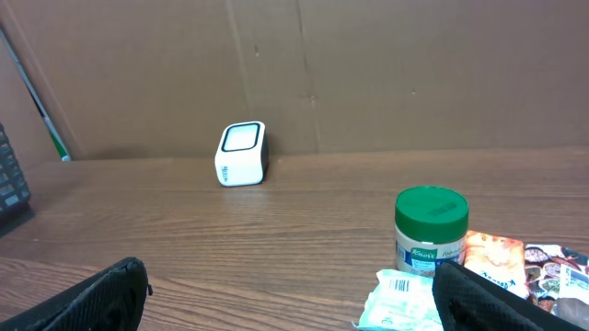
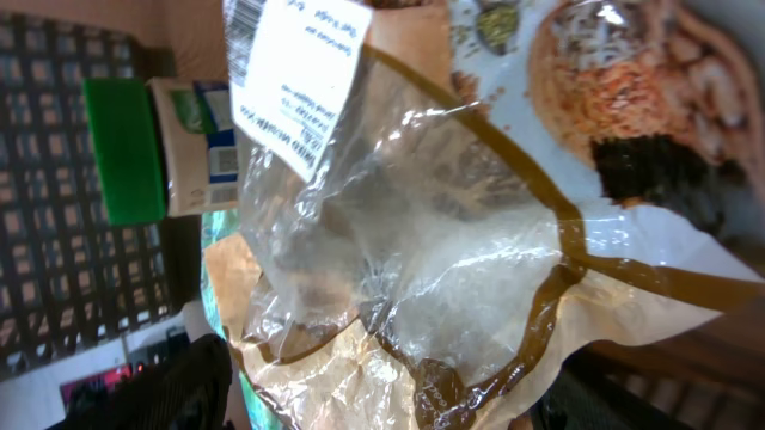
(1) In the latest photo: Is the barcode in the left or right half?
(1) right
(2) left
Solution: 2
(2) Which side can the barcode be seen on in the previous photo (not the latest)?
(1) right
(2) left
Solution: 1
